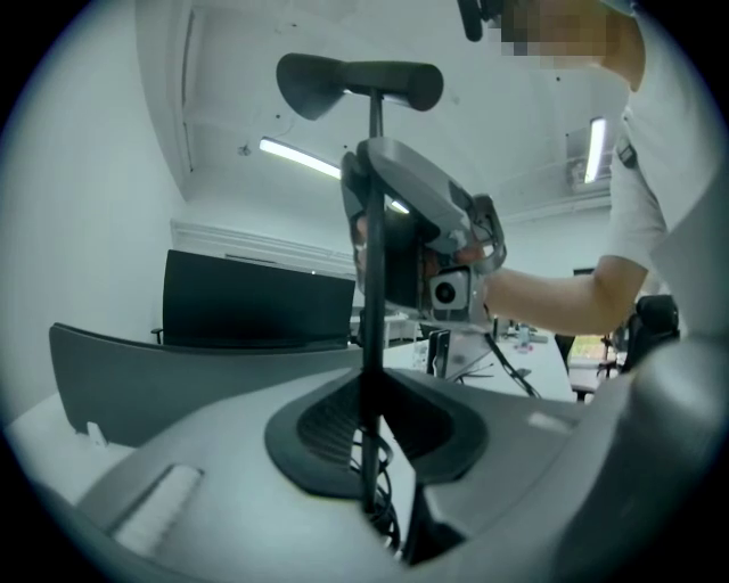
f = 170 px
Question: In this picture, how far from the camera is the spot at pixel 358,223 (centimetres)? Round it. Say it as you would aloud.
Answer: Twelve centimetres

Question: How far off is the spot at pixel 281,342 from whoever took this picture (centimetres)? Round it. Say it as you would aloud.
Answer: Fifty centimetres

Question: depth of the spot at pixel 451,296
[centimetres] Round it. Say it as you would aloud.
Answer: Fourteen centimetres

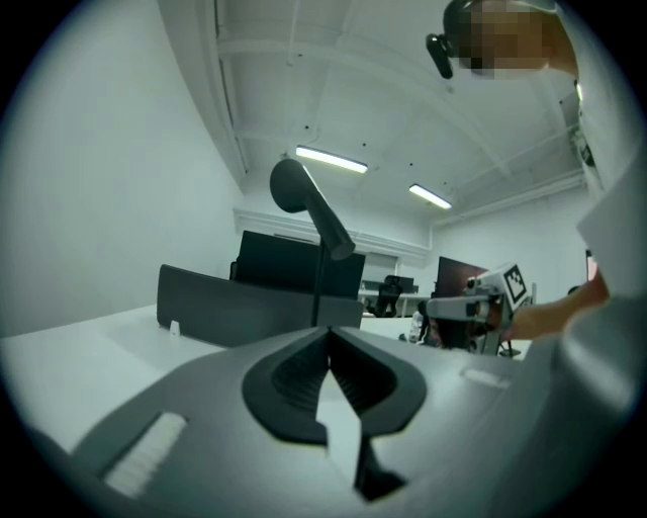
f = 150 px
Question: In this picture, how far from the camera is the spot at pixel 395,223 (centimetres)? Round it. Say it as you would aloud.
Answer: Four hundred seven centimetres

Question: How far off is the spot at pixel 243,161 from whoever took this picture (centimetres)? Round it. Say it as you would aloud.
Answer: Two hundred eighty-five centimetres

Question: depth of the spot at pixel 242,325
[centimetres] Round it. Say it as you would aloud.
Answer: Forty-nine centimetres

